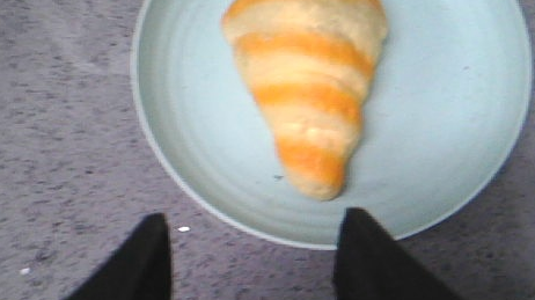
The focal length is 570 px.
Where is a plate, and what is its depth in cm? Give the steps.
Position in the image: (447, 104)
Opposite edges: (134, 97), (527, 37)
Apparent size = sqrt((527 - 134)^2 + (97 - 37)^2) = 398 px
Actual size ≈ 19.6 cm
Depth = focal length * actual size / apparent size = 570 * 19.6 / 398 = 28.1 cm
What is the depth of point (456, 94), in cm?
29.7
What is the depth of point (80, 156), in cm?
29.9
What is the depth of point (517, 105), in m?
0.276
